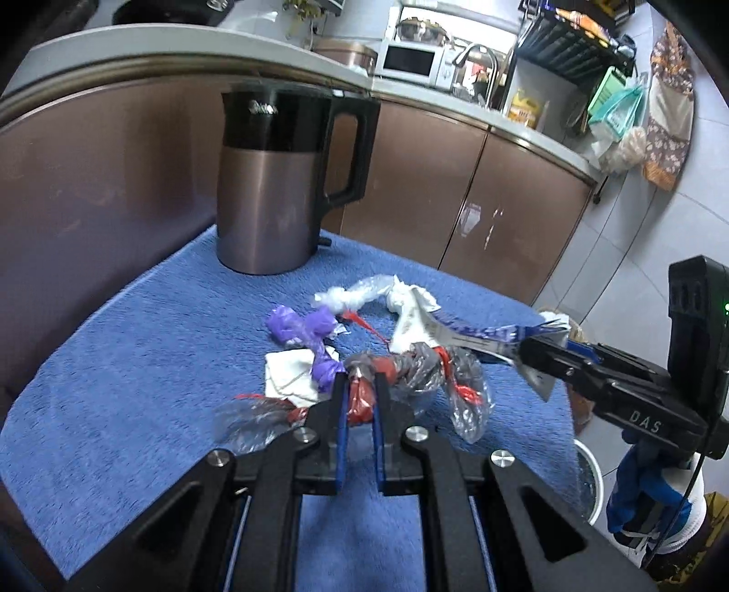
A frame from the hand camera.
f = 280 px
Query: Give me the range from the camera to point <210, 418>.
Result: 8 inches
Query: I need to know: is the blue towel at pixel <137, 365> nearer the camera than point <457, 237> is? Return a boolean.
Result: true
Query: Which object, point <591, 379> or point <231, 472>, has more distance to the camera?
Result: point <591, 379>
Query: How far into the scene is point <305, 260>, counting from the camera?
Result: 15 inches
Query: Find the distance between the blue towel at pixel <137, 365> and point <591, 379>.
Result: 14 inches
